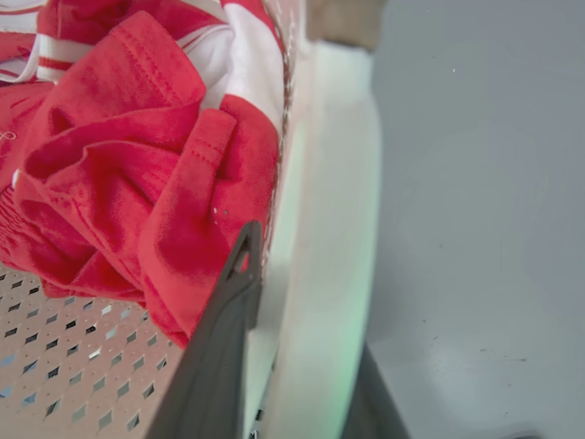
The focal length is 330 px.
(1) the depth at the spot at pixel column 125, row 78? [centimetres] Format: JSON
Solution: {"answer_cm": 14.9}
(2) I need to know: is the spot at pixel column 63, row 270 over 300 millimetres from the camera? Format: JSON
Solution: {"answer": false}
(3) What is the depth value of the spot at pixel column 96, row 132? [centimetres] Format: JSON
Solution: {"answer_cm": 14.0}
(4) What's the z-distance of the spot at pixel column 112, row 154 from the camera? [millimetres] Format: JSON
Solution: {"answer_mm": 139}
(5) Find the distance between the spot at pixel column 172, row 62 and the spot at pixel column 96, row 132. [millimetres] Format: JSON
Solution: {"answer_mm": 48}
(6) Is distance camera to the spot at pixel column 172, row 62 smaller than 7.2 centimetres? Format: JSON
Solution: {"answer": false}
